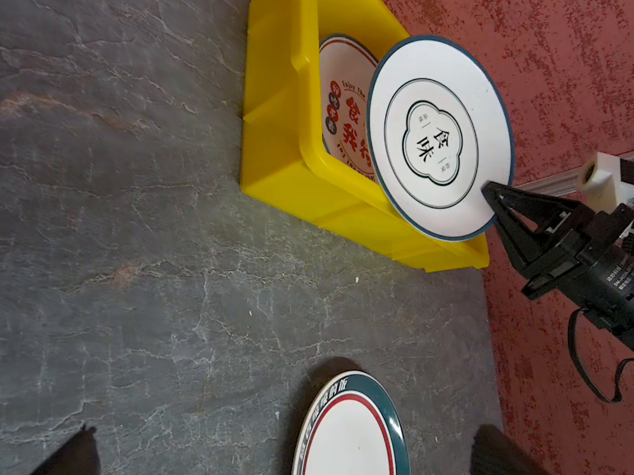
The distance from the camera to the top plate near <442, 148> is 367 millimetres.
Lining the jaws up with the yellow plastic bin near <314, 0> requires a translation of 23 millimetres to the right and 106 millimetres up.
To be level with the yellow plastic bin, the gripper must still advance 296 millimetres.
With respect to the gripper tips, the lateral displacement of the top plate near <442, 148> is 151 millimetres to the right.
